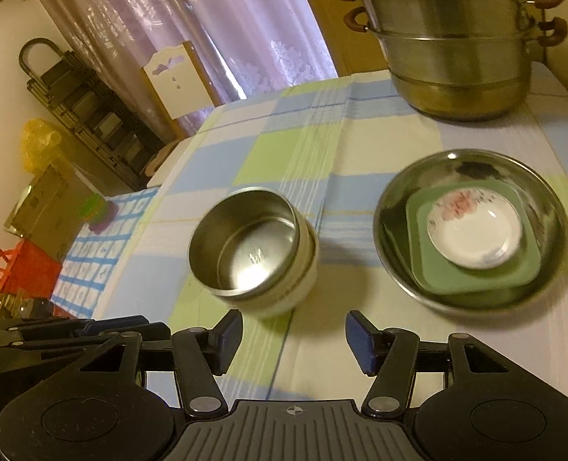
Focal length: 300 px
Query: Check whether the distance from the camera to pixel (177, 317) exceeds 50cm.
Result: no
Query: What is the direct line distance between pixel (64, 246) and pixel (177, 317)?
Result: ~145.7cm
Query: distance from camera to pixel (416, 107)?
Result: The camera is 43.6cm from pixel (416, 107).
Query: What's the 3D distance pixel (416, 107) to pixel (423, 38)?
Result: Estimated: 13.8cm.
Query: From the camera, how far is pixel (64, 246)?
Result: 136.8cm from the camera.
